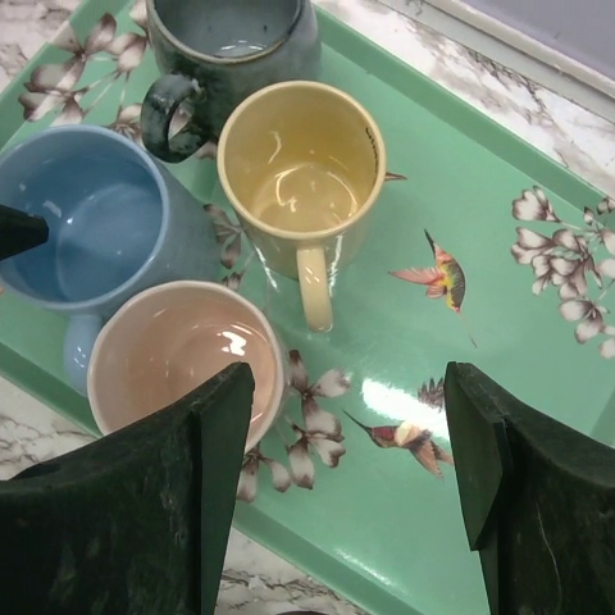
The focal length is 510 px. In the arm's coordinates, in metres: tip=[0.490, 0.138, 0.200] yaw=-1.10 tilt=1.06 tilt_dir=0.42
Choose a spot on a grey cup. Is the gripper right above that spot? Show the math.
Grey cup: at (279, 37)
Where the gripper would land: (331, 388)
Error right in the image: about -0.031 m
Error up in the image: about 0.175 m
Image right, in the arm's axes = (cos(yaw), sin(yaw)) = (cos(-1.10), sin(-1.10)) = (0.454, -0.891)
Image up, in the arm's axes = (-sin(yaw), cos(yaw)) = (0.891, 0.454)
Move = error right * image right + error up * image up = -0.031 * (0.454, -0.891) + 0.175 * (0.891, 0.454) = (0.142, 0.107) m
Goal = tip + move = (0.490, 0.138) + (0.142, 0.107) = (0.632, 0.245) m
Length of the move = sqrt(0.142^2 + 0.107^2) = 0.178 m
Lined up (within 0.02 m)? 0.178 >= 0.02, so no
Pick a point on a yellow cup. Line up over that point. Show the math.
Yellow cup: at (301, 150)
Where the gripper would land: (331, 388)
Error right in the image: about -0.020 m
Error up in the image: about 0.141 m
Image right, in the arm's axes = (cos(yaw), sin(yaw)) = (cos(-1.10), sin(-1.10)) = (0.454, -0.891)
Image up, in the arm's axes = (-sin(yaw), cos(yaw)) = (0.891, 0.454)
Move = error right * image right + error up * image up = -0.020 * (0.454, -0.891) + 0.141 * (0.891, 0.454) = (0.117, 0.082) m
Goal = tip + move = (0.490, 0.138) + (0.117, 0.082) = (0.607, 0.220) m
Length of the move = sqrt(0.117^2 + 0.082^2) = 0.143 m
Lined up already (within 0.02 m)? 0.143 >= 0.02, so no
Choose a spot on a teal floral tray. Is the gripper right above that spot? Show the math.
Teal floral tray: at (557, 291)
Where the gripper would land: (331, 388)
Error right in the image: about 0.154 m
Error up in the image: about 0.065 m
Image right, in the arm's axes = (cos(yaw), sin(yaw)) = (cos(-1.10), sin(-1.10)) = (0.454, -0.891)
Image up, in the arm's axes = (-sin(yaw), cos(yaw)) = (0.891, 0.454)
Move = error right * image right + error up * image up = 0.154 * (0.454, -0.891) + 0.065 * (0.891, 0.454) = (0.128, -0.108) m
Goal = tip + move = (0.490, 0.138) + (0.128, -0.108) = (0.618, 0.030) m
Length of the move = sqrt(0.128^2 + (-0.108)^2) = 0.167 m
Lined up (within 0.02 m)? 0.167 >= 0.02, so no
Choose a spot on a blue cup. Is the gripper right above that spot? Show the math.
Blue cup: at (131, 231)
Where the gripper would land: (331, 388)
Error right in the image: about -0.125 m
Error up in the image: about 0.096 m
Image right, in the arm's axes = (cos(yaw), sin(yaw)) = (cos(-1.10), sin(-1.10)) = (0.454, -0.891)
Image up, in the arm's axes = (-sin(yaw), cos(yaw)) = (0.891, 0.454)
Move = error right * image right + error up * image up = -0.125 * (0.454, -0.891) + 0.096 * (0.891, 0.454) = (0.029, 0.155) m
Goal = tip + move = (0.490, 0.138) + (0.029, 0.155) = (0.519, 0.293) m
Length of the move = sqrt(0.029^2 + 0.155^2) = 0.158 m
Lined up (within 0.02 m)? 0.158 >= 0.02, so no
